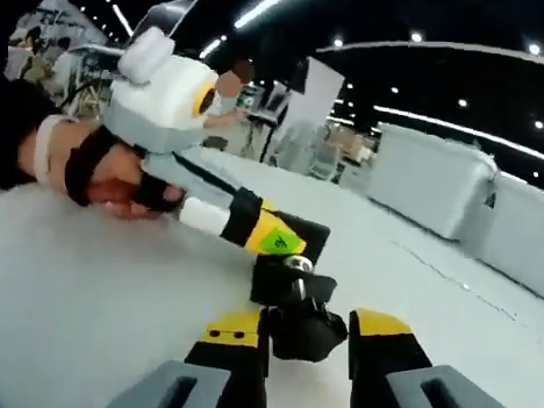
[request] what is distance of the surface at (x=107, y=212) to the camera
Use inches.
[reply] Somewhere near 7.0 in.
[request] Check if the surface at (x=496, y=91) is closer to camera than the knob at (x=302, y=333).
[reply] No
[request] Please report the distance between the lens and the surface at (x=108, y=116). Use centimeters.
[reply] It's roughly 13.4 cm from the lens.
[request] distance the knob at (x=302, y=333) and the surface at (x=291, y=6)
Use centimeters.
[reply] I get 424.6 cm.
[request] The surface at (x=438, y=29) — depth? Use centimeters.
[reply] Estimated at 190.0 cm.
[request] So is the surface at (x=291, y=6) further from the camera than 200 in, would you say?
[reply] No
